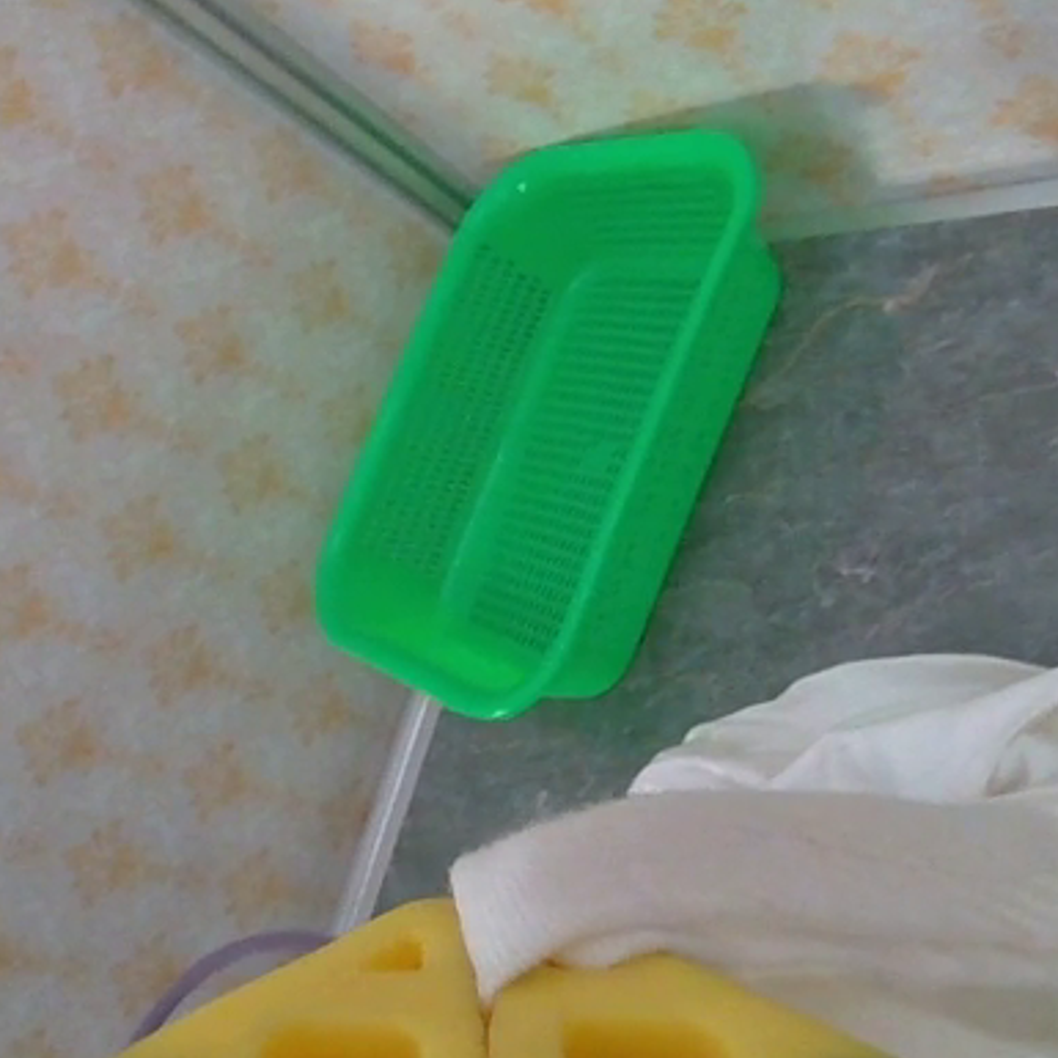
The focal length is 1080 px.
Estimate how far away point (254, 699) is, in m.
0.79
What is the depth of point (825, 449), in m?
0.62
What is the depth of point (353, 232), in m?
0.80
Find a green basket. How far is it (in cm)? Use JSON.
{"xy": [586, 336], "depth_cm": 79.2}
